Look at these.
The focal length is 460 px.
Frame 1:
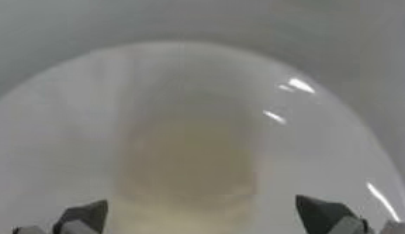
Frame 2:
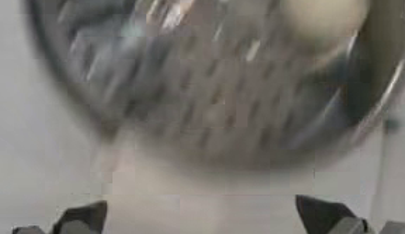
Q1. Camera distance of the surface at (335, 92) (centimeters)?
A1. 39.9

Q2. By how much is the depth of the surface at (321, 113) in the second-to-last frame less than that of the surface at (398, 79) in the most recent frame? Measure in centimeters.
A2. 8.0

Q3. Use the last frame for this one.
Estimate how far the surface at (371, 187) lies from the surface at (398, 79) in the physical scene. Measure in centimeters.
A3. 25.6

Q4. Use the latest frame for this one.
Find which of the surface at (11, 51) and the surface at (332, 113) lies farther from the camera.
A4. surface at (11, 51)

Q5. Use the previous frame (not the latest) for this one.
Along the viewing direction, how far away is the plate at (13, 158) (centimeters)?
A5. 24.3

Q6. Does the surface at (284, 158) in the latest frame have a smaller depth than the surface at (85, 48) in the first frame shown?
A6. No

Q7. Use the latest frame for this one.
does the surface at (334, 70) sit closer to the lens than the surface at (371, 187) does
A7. Yes

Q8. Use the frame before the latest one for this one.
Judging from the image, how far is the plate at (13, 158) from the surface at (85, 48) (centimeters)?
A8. 7.1

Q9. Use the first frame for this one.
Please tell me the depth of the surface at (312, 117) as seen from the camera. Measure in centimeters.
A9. 28.4

